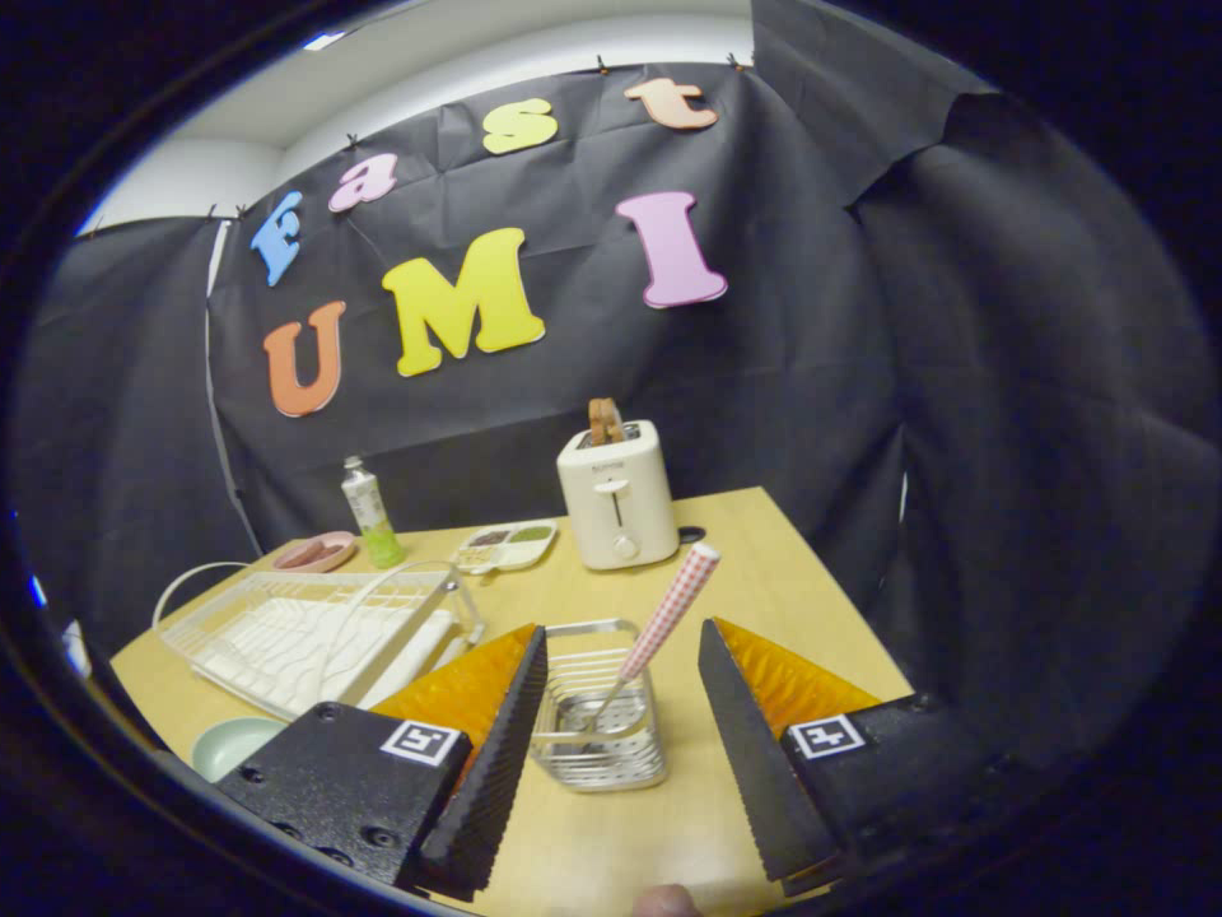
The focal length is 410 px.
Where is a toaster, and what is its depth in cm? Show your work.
Position in the image: (615, 479)
Edges: (567, 507), (667, 486)
Size in pixels = sqrt((667 - 567)^2 + (507 - 486)^2) = 102 px
True size ≈ 11.8 cm
Depth = focal length * true size / size in pixels = 410 * 11.8 / 102 = 47.4 cm
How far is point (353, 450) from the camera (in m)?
0.753
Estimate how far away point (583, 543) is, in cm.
48.2
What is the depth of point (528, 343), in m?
0.689
